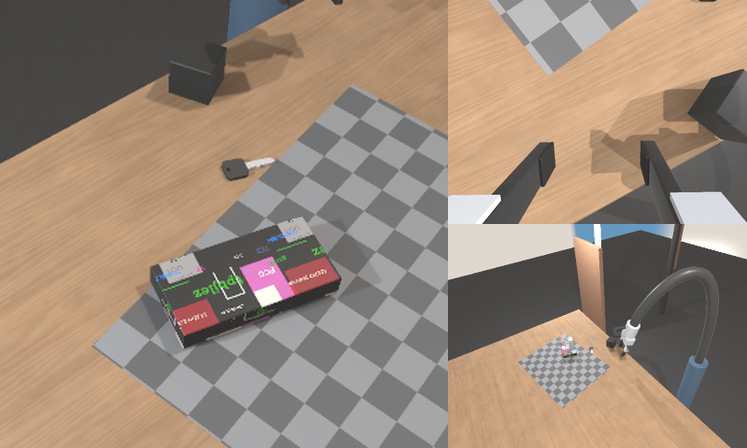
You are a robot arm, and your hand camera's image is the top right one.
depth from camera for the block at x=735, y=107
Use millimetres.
159 mm

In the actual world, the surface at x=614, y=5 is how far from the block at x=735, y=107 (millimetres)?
141 mm

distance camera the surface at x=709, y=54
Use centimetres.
20.4 cm

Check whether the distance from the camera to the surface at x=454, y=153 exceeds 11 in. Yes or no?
no

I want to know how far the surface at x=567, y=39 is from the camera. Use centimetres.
19.4 cm

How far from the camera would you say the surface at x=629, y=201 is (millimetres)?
1143 mm

